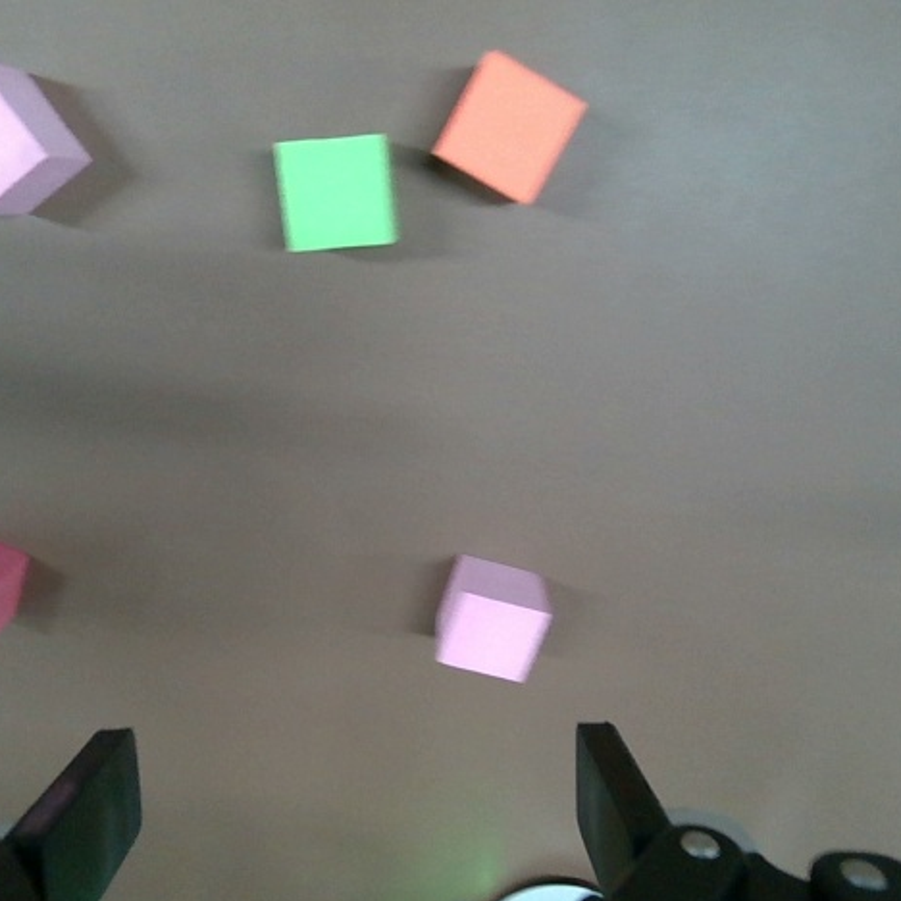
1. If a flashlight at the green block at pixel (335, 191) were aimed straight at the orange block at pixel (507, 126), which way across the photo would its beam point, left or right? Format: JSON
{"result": "right"}
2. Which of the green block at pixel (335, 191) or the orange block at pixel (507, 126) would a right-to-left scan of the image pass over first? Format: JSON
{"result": "the orange block"}
